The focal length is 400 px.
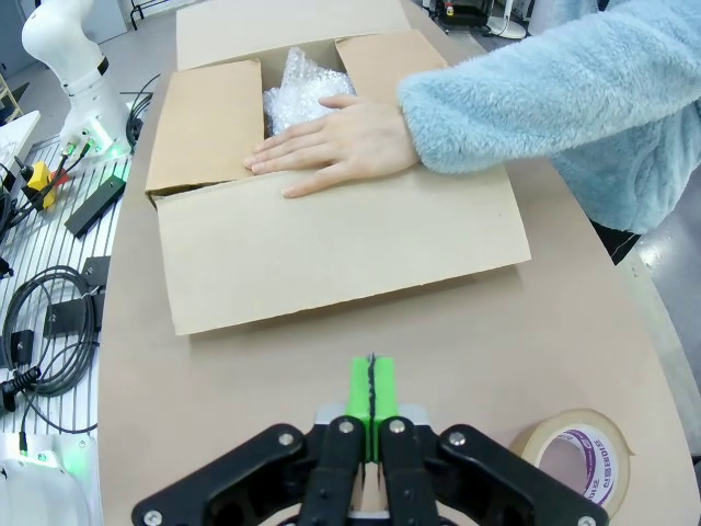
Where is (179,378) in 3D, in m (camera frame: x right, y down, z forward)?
(-0.166, 0.102, 0.342)

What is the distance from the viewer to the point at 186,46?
0.452m

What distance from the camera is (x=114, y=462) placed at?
295 mm

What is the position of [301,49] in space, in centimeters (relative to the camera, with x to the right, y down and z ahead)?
(-6.8, -30.9, 47.9)

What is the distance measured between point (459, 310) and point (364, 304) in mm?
95

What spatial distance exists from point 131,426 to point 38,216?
0.660m

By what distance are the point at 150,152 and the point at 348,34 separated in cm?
34.1

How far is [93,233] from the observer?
63.2 centimetres

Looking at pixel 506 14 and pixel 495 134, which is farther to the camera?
pixel 506 14

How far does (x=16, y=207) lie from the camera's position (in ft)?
2.105

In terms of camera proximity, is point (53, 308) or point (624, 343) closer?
point (624, 343)

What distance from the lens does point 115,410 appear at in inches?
12.73

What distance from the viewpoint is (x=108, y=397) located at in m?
0.330

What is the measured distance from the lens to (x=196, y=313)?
12.64 inches

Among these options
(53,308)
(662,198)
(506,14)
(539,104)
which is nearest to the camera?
(539,104)

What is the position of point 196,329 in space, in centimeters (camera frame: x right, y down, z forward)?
(-13.5, 5.0, 32.1)

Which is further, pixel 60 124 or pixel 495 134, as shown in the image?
pixel 60 124

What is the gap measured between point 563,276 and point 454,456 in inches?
14.47

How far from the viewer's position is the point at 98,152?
2.383 feet

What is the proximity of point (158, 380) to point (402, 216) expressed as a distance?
0.281 m

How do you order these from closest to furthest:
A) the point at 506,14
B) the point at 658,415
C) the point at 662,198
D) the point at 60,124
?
the point at 658,415 < the point at 662,198 < the point at 60,124 < the point at 506,14

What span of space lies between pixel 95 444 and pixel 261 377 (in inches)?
12.94

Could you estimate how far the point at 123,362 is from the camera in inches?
13.80
